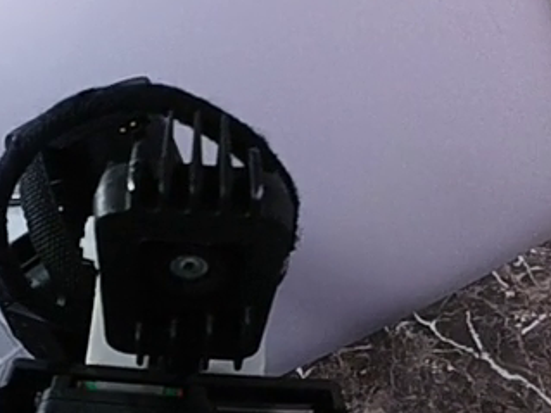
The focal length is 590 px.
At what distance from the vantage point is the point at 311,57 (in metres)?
0.670

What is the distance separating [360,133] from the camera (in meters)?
0.704

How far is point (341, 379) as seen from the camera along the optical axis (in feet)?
2.195

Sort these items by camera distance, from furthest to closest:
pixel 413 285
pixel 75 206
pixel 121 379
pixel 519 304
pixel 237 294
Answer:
pixel 413 285
pixel 519 304
pixel 75 206
pixel 121 379
pixel 237 294

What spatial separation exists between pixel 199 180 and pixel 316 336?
2.257ft

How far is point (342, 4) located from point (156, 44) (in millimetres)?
220

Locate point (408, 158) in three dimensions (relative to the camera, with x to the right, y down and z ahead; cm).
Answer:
(16.6, -6.0, 72.5)

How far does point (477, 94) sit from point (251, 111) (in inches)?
11.55

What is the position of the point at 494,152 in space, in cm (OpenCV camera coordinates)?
(29.1, -7.1, 74.8)

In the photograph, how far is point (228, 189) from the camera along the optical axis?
10.3 centimetres

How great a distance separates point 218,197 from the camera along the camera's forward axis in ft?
0.338

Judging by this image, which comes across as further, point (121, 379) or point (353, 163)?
point (353, 163)

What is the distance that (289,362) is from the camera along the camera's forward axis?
0.770 metres

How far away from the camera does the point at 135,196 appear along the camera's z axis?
0.101 metres

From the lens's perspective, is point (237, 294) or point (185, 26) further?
point (185, 26)

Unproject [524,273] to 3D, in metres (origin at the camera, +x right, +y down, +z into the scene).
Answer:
(0.316, 0.079, 0.704)

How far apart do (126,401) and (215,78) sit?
545 mm

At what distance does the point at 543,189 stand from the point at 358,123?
295 millimetres

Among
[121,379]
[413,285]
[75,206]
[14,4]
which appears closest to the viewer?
[121,379]

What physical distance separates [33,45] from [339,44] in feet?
1.140

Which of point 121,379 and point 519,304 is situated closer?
point 121,379

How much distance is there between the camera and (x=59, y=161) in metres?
0.197

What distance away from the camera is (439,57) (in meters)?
0.701
